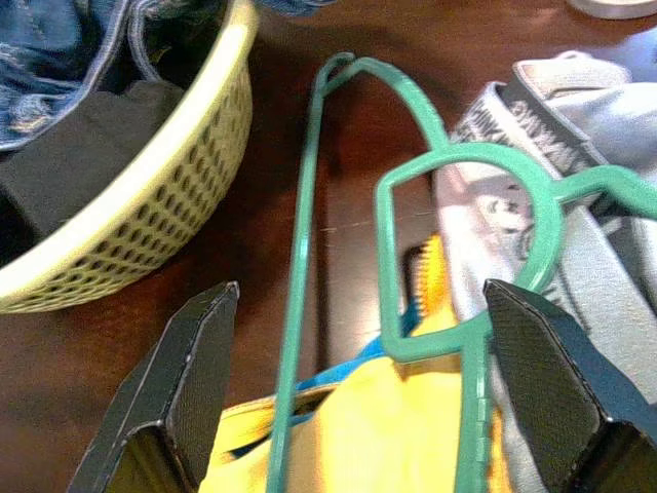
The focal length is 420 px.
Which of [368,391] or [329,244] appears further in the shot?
[329,244]

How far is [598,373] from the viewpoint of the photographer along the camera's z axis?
0.070 meters

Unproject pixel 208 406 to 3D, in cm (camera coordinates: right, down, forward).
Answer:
(-2.3, 3.1, 8.1)

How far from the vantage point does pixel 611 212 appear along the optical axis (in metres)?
0.115

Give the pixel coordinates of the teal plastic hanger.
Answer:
[412,257]

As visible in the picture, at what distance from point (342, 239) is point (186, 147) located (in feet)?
0.319

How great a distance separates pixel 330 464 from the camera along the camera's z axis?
130mm

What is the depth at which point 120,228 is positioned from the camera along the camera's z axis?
0.541 ft

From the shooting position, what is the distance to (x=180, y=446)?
6.8 centimetres

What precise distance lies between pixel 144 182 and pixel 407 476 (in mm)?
126

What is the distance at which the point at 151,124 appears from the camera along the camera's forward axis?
17.0 cm

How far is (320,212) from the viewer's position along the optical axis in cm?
23.5

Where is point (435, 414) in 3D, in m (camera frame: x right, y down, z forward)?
(0.031, 0.049, 0.118)

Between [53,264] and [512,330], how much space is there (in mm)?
142

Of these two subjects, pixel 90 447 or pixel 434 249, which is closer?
pixel 90 447

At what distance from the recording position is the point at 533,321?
84 millimetres

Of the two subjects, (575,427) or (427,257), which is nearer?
(575,427)
